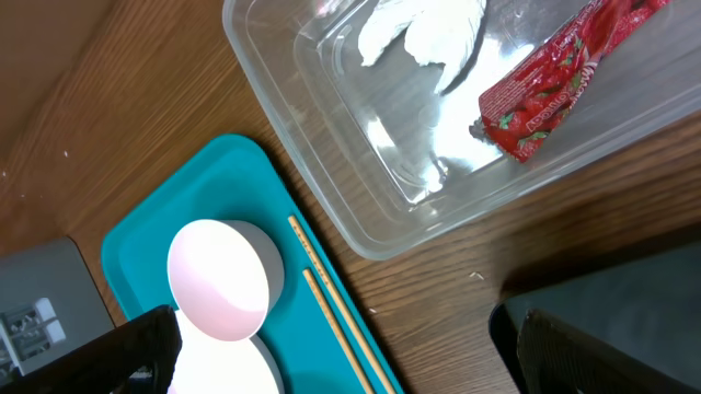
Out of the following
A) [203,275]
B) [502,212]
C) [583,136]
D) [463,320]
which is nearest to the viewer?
[583,136]

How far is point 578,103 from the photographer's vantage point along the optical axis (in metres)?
0.24

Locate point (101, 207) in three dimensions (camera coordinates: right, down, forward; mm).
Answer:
(-321, 15, 460)

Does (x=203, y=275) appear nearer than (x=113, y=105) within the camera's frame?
Yes

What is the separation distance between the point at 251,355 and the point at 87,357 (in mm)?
344

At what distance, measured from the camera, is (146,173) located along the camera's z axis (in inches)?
16.36

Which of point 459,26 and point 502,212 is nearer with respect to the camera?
point 459,26

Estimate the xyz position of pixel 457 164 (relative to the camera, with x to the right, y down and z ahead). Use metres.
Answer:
(0.085, -0.024, 0.274)

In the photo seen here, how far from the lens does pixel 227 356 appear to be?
39.2 centimetres

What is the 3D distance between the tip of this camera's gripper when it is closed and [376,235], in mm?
183

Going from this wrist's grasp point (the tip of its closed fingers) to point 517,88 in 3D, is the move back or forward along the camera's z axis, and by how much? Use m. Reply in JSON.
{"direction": "forward", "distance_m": 0.130}

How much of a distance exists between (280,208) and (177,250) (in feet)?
0.36

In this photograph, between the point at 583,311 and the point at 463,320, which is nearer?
the point at 583,311

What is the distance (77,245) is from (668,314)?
0.65 m

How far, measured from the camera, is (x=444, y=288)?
0.30m

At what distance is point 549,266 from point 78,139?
1.802 feet

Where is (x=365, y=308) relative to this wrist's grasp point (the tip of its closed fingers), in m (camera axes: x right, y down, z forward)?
(0.017, 0.069, 0.233)

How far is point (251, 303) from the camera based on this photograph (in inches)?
14.06

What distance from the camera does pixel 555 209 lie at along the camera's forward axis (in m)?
0.25

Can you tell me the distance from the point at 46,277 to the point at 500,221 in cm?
54.1

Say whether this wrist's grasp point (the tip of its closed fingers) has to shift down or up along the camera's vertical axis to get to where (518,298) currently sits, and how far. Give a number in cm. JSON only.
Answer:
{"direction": "down", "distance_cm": 4.3}

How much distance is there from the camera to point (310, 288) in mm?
345

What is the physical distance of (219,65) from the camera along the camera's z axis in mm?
349

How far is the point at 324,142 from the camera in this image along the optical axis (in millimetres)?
289

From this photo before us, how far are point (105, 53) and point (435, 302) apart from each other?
0.45 meters

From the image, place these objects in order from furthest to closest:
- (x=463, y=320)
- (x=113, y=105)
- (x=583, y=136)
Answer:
(x=113, y=105)
(x=463, y=320)
(x=583, y=136)

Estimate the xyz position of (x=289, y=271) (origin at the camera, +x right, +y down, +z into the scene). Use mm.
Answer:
(-57, 76, 353)
